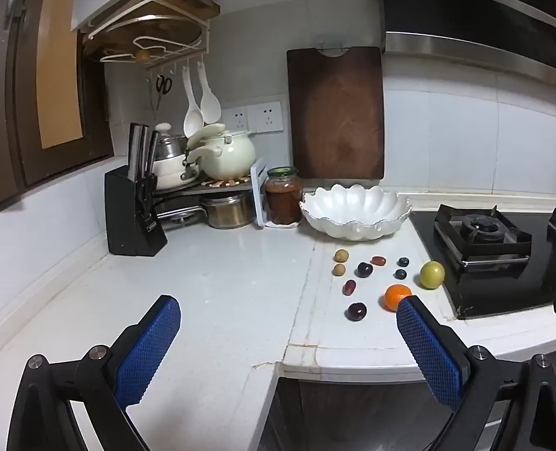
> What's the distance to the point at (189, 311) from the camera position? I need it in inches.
That's 16.6in.
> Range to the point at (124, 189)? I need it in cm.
54.1cm from the camera.
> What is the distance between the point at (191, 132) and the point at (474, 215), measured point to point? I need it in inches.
Roughly 31.6in in a straight line.
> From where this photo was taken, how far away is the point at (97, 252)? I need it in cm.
61.5cm.
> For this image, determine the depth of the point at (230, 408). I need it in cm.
The camera is 25.1cm from the point at (230, 408).
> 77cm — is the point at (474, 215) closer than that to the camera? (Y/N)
Y
